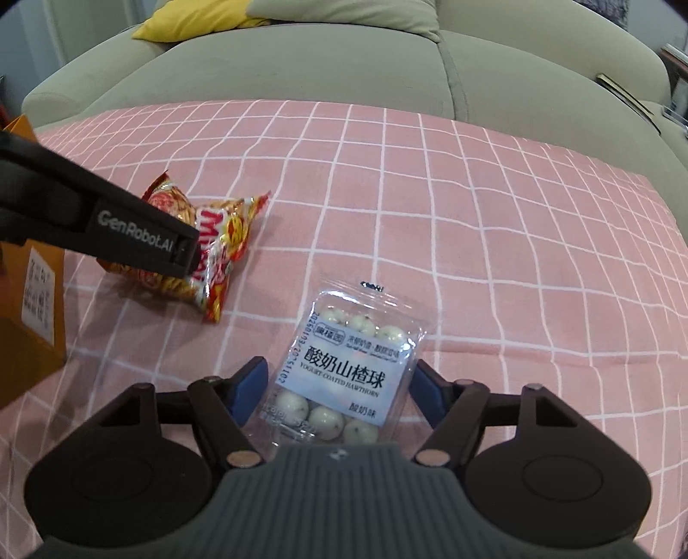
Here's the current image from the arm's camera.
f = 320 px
Question: Given point <239, 303> and point <296, 520>, return the one farther from the camera.
(A) point <239, 303>
(B) point <296, 520>
Answer: A

Question: Work out which of point <397, 343> and point <465, 268> is closer to the camera.
(A) point <465, 268>
(B) point <397, 343>
Answer: B

Question: Give the 3D distance separating point <239, 303> and point <270, 274>.
(A) 1.4 cm
(B) 2.6 cm
Answer: B

Question: Give me the range from the camera to point <459, 345>.
(A) 31.6 cm
(B) 8.7 cm
(C) 16.6 cm
Answer: C

Question: is the camera less than 40 cm away from point <512, 336>
(A) Yes
(B) No
Answer: A

Question: Does point <270, 274> fall at a range of less than 9 cm from the camera?
(A) No
(B) Yes
Answer: A

